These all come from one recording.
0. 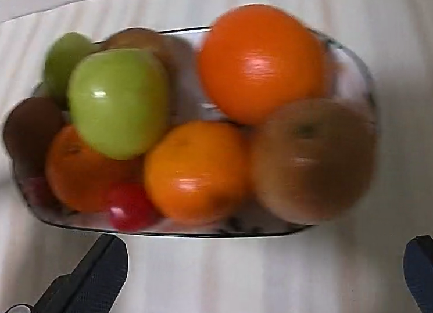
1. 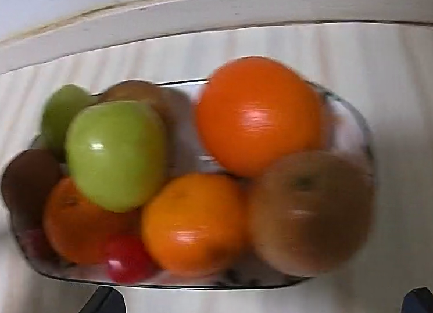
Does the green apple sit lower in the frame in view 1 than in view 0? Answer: Yes.
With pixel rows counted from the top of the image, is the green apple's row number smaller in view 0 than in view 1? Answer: Yes.
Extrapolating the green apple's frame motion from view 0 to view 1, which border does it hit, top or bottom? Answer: Bottom.
